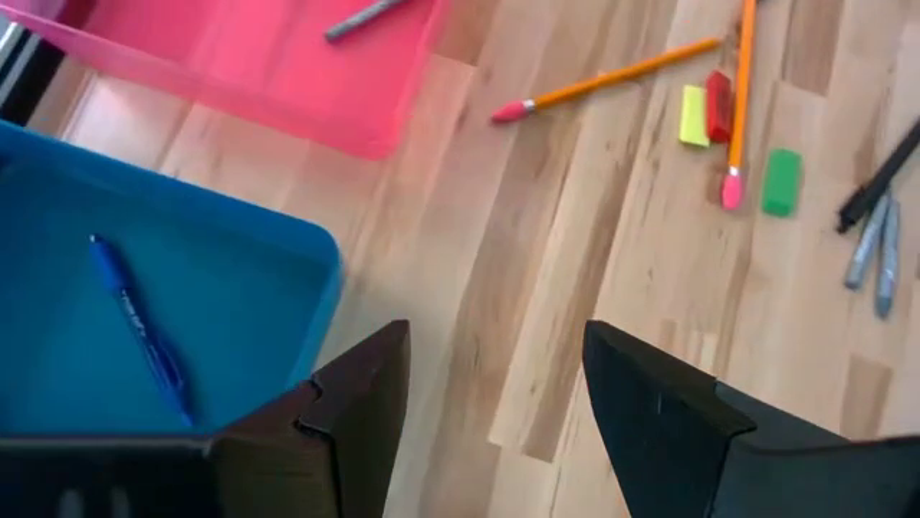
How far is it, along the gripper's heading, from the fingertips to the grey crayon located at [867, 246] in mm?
222 millimetres

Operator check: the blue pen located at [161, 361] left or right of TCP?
left

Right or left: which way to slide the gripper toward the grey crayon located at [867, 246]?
right

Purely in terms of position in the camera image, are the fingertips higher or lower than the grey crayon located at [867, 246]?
lower

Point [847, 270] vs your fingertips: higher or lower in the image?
higher

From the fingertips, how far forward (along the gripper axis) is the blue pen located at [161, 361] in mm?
151 millimetres

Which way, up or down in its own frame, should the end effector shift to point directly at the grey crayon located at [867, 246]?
down

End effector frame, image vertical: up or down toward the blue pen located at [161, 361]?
down

